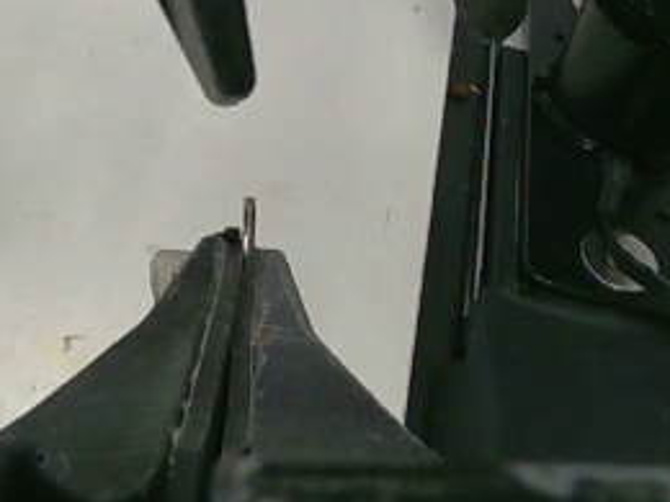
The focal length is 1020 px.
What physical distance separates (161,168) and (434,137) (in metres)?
0.114

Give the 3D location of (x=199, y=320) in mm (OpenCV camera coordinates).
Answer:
(-15, 7, 110)

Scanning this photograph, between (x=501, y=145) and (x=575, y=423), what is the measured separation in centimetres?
12.5

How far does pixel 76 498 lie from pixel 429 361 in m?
0.305

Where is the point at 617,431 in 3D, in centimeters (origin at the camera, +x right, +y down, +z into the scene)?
(9.0, 5.7, 33.8)

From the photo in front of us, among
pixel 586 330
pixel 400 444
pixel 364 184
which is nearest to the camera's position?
pixel 400 444

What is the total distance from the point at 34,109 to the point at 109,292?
8.9cm

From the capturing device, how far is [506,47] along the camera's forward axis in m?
0.462

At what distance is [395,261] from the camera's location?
365mm

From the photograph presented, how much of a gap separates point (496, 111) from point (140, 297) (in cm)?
18.2

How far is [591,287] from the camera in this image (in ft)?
1.207

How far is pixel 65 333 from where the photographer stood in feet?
1.034

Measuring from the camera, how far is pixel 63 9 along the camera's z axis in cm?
41.3

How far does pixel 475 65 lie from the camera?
451 mm

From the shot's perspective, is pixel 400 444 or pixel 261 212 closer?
pixel 400 444

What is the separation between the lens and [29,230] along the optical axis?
1.104ft

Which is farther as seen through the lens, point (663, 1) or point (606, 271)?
point (606, 271)

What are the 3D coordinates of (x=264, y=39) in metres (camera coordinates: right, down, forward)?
(-0.031, -0.091, 0.427)

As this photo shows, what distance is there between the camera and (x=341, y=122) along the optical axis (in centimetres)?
40.6

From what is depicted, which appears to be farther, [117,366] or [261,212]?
[261,212]

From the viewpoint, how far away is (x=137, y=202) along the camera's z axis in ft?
1.163

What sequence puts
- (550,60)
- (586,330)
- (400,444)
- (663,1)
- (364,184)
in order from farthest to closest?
(550,60)
(364,184)
(586,330)
(663,1)
(400,444)

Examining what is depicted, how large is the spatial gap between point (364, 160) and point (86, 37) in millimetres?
125
